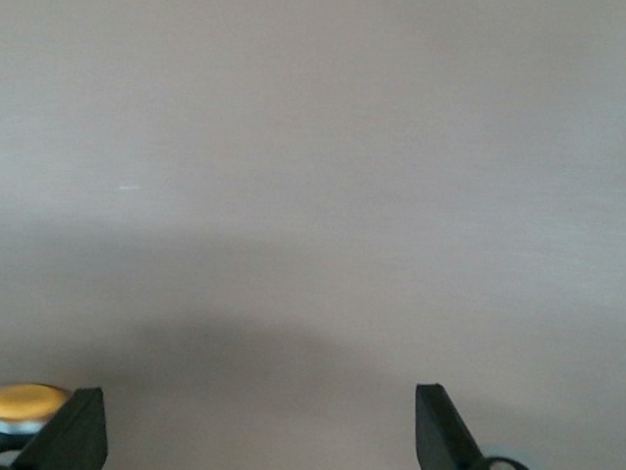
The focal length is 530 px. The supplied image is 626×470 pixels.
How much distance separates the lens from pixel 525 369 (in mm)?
290

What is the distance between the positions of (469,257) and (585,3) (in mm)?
157

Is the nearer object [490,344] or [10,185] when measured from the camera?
[490,344]

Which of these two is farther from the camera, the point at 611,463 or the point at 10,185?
the point at 10,185

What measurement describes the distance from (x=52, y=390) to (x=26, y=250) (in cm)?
8.3

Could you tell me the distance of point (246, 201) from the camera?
30.4 cm

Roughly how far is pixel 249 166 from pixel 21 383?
0.19 m

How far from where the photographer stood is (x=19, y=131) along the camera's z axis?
312 mm

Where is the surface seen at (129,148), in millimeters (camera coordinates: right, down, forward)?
(-109, -52, 308)

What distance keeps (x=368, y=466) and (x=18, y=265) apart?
233 millimetres

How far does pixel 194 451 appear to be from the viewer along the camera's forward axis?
0.30m

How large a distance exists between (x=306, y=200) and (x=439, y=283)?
0.09 metres

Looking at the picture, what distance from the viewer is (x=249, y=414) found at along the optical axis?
30.1 centimetres

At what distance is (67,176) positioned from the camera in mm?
310

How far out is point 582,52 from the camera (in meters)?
0.29

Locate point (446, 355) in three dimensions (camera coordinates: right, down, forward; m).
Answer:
(0.072, 0.065, 0.293)

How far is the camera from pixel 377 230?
11.73 inches

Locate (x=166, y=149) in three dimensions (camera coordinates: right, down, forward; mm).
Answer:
(-87, -50, 307)

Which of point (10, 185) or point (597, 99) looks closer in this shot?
point (597, 99)

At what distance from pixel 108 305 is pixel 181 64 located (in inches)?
5.83

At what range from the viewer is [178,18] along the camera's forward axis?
0.31 metres
